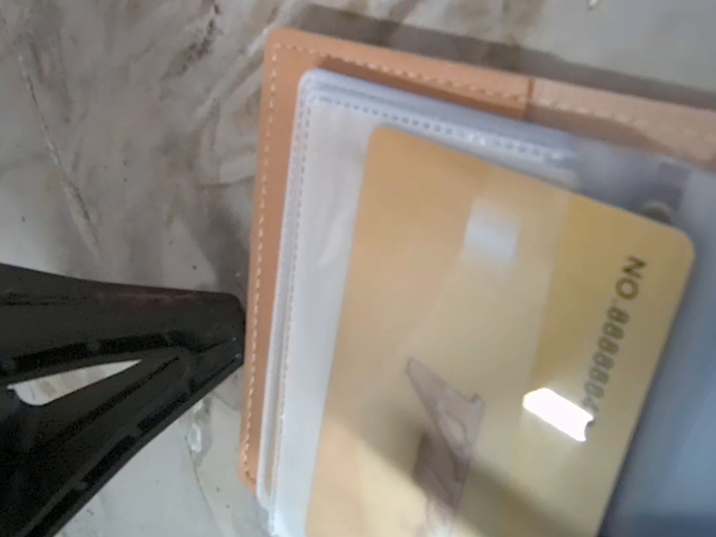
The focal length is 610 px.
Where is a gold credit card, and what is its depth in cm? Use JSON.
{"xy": [501, 369], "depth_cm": 10.0}
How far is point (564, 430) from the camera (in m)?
0.10
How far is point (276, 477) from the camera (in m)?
0.14
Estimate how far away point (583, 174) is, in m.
0.09
